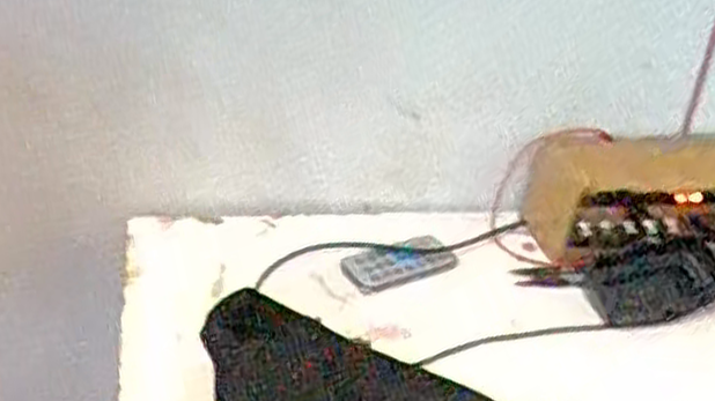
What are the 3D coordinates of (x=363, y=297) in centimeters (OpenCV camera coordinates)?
(0.4, 6.8, 62.3)

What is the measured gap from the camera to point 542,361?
0.576m

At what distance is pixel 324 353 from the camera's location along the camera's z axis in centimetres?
49.5

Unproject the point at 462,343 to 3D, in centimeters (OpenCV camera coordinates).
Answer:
(6.8, 9.4, 58.7)

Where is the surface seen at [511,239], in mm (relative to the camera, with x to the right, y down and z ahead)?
(116, 29, 673)

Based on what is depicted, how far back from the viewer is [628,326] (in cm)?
60.8

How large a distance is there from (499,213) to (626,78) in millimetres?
141

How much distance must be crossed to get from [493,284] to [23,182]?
12.99 inches

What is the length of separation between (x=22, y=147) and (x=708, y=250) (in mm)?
487

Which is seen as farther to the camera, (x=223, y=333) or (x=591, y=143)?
(x=591, y=143)

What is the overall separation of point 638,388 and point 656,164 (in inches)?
7.84

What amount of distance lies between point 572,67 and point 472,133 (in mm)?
89

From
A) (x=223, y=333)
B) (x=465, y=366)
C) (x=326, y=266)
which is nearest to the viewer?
(x=223, y=333)

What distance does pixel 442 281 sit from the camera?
0.634 m

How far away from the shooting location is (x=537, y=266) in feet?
2.144

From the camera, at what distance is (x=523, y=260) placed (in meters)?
0.656

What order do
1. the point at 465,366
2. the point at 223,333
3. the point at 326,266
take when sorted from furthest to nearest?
the point at 326,266, the point at 465,366, the point at 223,333

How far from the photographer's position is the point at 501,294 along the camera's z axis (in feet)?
2.046

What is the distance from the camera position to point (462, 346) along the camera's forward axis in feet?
1.918

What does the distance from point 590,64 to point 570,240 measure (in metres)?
0.133

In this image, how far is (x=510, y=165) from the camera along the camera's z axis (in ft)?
2.258

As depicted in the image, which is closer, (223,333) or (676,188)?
(223,333)

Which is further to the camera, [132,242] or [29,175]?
[132,242]
